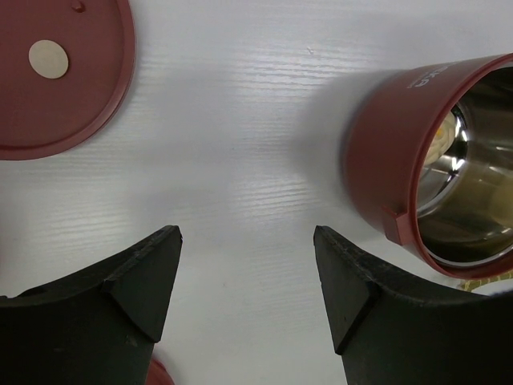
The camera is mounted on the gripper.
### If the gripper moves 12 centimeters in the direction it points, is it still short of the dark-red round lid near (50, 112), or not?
no

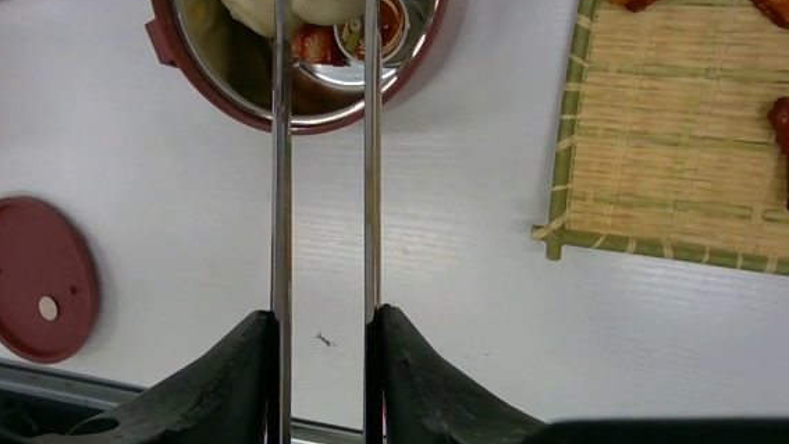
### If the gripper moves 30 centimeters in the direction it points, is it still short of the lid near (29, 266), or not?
no

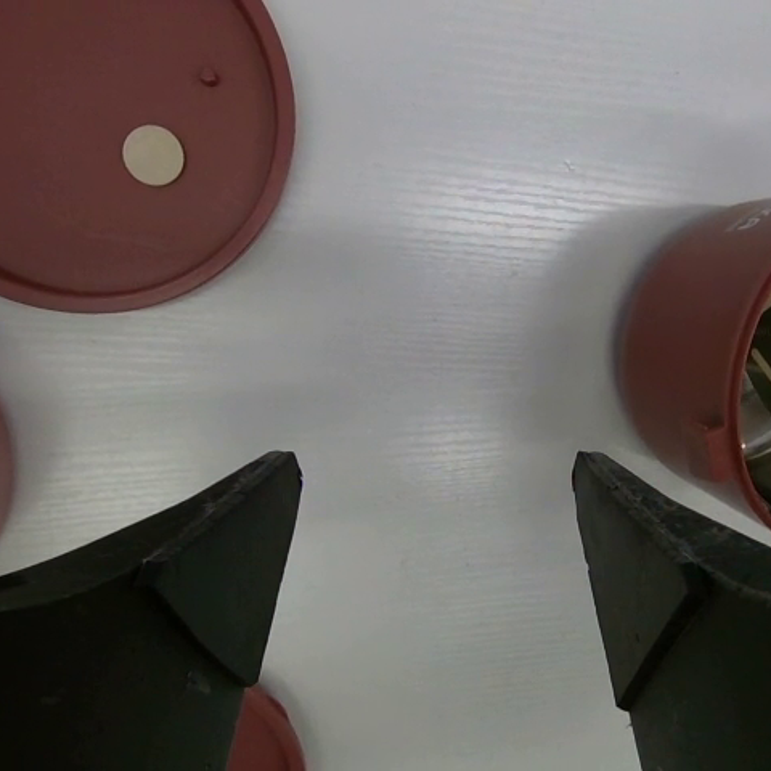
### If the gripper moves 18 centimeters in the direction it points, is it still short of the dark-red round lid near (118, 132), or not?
no

